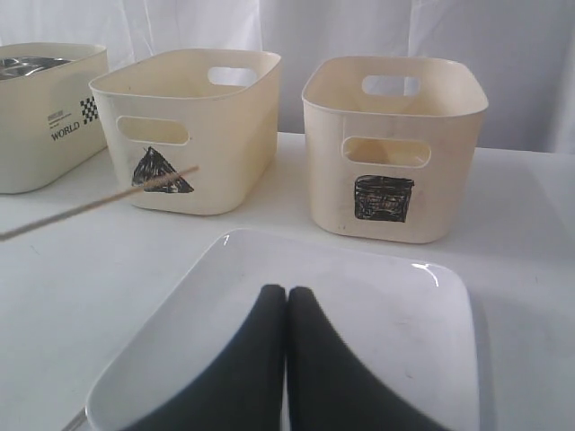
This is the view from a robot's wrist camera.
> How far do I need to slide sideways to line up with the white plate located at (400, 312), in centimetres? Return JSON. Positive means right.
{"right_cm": 9.6}
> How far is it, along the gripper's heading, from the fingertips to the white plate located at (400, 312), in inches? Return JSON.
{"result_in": 8.2}
